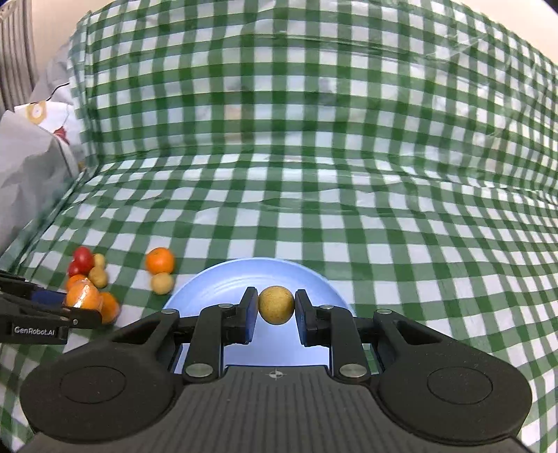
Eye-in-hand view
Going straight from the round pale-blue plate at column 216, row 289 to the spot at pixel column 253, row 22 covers 47.3 centimetres.
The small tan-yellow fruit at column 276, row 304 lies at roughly 13.0 centimetres from the camera.
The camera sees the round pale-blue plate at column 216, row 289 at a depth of 28.5 centimetres.
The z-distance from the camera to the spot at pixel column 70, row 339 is 22.4 centimetres.
